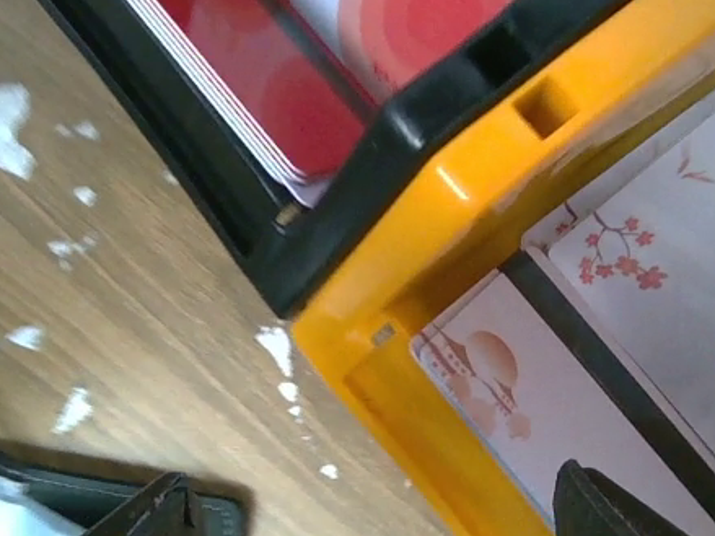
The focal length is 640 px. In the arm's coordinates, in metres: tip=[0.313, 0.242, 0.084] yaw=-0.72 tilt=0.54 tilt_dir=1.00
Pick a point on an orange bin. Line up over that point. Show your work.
Orange bin: at (456, 219)
Going straight down, the gripper lands at: (394, 463)
Gap right in the picture ~ 0.012 m
Gap up in the picture ~ 0.041 m
Picture right, in the arm's axes = (cos(yaw), sin(yaw)) = (cos(-0.72), sin(-0.72)) = (0.752, -0.659)
Picture up, in the arm's axes = (-sin(yaw), cos(yaw)) = (0.659, 0.752)
Move = gap right * picture right + gap up * picture up = 0.012 * (0.752, -0.659) + 0.041 * (0.659, 0.752) = (0.036, 0.023) m
New position = tip + move = (0.313, 0.242) + (0.036, 0.023) = (0.349, 0.265) m
Distance to move = sqrt(0.036**2 + 0.023**2) = 0.043 m
Lined up before the move (within 0.02 m)? 0.043 >= 0.02, so no
